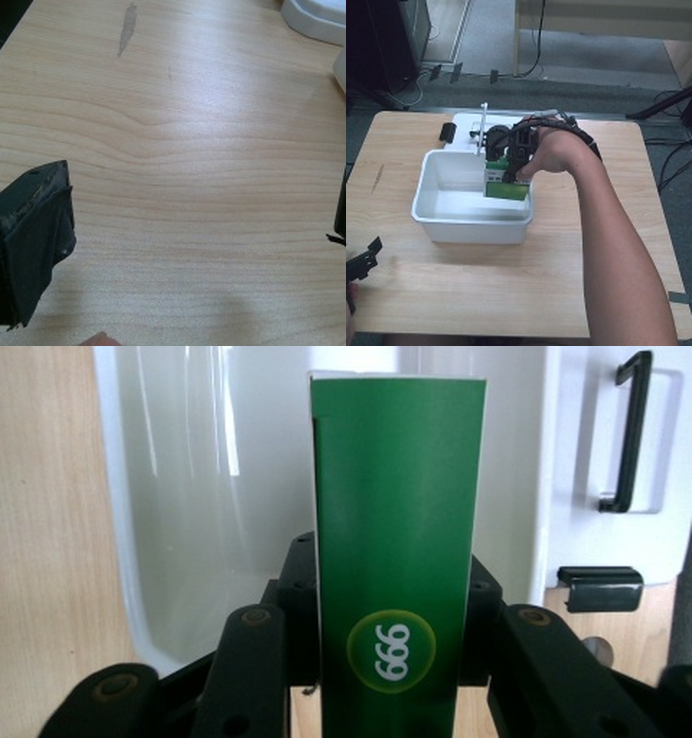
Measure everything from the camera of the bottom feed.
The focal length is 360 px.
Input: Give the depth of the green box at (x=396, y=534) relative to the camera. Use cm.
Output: 6.8 cm
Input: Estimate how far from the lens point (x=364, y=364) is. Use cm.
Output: 25.2 cm
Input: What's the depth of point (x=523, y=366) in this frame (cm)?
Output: 15.8 cm
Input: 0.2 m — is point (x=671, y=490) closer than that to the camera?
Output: nope
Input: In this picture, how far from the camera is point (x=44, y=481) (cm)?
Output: 23.7 cm
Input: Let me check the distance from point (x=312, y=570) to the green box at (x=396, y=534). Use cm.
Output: 3.3 cm
